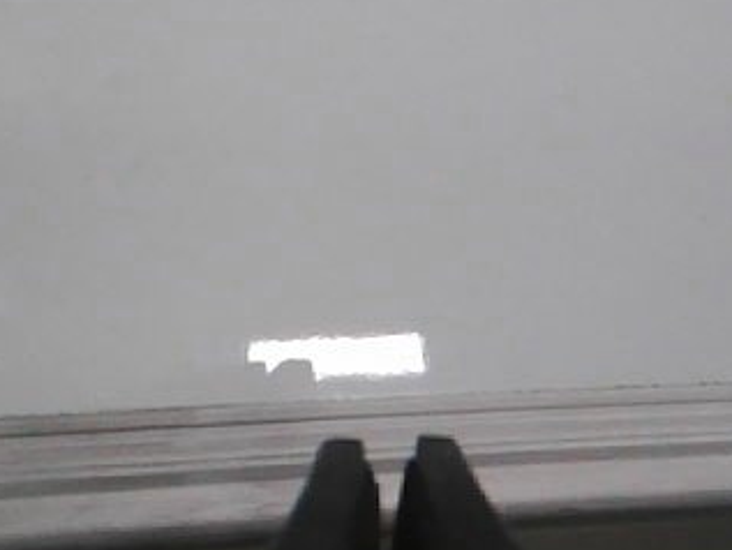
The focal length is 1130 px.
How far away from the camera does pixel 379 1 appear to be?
0.178 meters

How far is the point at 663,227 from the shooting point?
0.186m

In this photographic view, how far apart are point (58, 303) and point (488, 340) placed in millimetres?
65

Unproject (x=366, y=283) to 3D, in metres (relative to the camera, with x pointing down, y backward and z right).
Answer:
(0.001, -0.176, 0.000)

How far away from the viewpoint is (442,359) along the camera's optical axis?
0.177 meters

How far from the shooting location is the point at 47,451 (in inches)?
6.51

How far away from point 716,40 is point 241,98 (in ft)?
0.266

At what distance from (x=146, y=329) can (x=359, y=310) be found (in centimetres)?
3.2

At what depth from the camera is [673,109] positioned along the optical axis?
7.37 inches

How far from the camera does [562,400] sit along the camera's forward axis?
181 millimetres

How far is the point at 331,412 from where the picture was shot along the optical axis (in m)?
0.173

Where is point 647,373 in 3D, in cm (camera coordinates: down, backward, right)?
(1.6, -18.4, 4.5)

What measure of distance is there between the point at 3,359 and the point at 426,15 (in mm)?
82

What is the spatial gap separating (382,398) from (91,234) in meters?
0.050

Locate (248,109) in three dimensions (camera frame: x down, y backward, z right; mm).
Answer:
(-25, -174, -18)

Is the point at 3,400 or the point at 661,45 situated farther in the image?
the point at 661,45

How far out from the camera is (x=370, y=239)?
0.176 metres

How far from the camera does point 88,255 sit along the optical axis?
0.553 feet

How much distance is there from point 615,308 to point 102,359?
8.0 cm
